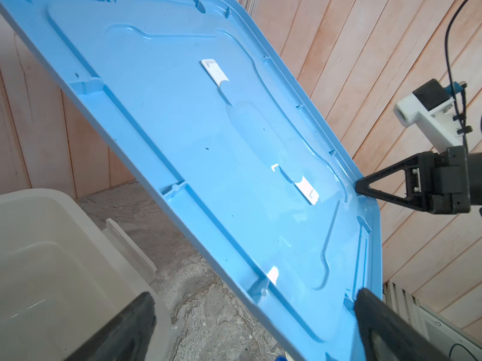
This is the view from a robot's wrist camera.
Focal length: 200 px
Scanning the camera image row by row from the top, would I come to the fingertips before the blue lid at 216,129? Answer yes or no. No
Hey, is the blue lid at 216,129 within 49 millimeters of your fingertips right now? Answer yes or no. No
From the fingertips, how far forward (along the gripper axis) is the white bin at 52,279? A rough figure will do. 14 centimeters
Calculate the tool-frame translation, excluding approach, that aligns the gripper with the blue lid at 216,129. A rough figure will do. 3 centimeters to the left / 5 centimeters up
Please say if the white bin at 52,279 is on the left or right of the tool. Left
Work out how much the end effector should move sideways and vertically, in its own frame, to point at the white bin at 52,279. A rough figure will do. 28 centimeters to the left / 15 centimeters down
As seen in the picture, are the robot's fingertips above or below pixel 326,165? Below
